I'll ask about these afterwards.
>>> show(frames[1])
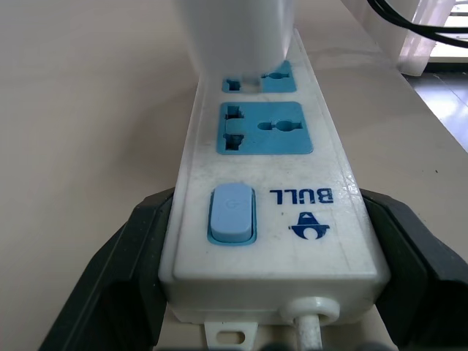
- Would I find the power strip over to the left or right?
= right
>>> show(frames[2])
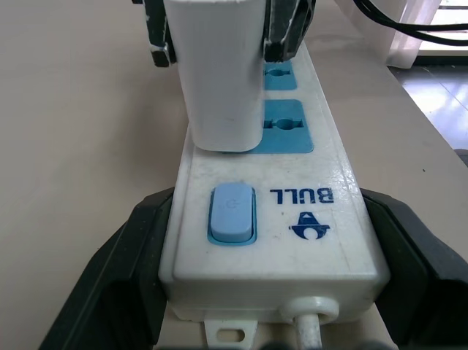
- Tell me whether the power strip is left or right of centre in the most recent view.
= right
